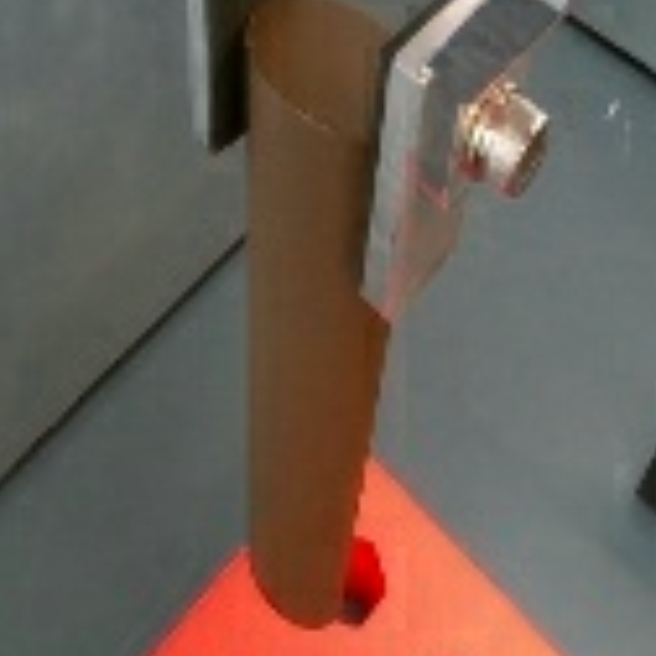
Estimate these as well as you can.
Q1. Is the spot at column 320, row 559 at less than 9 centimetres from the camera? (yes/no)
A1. No.

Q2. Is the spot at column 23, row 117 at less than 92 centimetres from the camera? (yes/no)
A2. Yes.

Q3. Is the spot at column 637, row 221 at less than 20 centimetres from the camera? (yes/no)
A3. No.

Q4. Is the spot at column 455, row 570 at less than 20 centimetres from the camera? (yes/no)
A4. No.

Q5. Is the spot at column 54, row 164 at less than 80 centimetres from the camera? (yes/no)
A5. Yes.

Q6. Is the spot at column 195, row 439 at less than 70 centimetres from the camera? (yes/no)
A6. Yes.

